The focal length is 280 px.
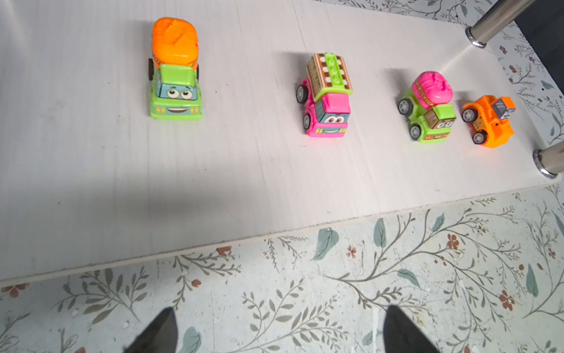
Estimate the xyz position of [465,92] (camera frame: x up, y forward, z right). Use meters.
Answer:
(0.083, 0.296, 0.192)

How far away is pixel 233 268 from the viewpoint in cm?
22.4

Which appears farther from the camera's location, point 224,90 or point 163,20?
point 224,90

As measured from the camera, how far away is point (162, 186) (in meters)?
0.163

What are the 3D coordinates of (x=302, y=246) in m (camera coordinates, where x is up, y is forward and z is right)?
(-0.056, 0.249, 0.018)

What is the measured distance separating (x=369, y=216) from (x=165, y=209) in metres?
0.135

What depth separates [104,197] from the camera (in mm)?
151

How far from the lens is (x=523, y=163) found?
28.5cm

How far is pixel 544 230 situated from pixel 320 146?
34.6 centimetres

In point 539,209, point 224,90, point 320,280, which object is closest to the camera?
point 224,90

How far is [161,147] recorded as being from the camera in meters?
0.170

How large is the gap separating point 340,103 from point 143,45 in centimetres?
13.9

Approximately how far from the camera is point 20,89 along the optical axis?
0.507ft

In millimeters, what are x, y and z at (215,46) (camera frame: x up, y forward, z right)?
(91, 209, -50)

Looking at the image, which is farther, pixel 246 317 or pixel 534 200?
pixel 534 200

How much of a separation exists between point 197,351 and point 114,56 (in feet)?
0.624

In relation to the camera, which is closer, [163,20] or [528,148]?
[163,20]

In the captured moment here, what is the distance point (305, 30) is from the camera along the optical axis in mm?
247

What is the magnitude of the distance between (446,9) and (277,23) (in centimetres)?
40.6

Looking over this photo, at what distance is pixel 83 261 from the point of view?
0.456 feet

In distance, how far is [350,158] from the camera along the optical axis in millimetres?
215

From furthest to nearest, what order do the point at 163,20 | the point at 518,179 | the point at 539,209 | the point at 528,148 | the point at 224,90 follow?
the point at 539,209
the point at 528,148
the point at 518,179
the point at 224,90
the point at 163,20

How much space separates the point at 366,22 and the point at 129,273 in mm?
295
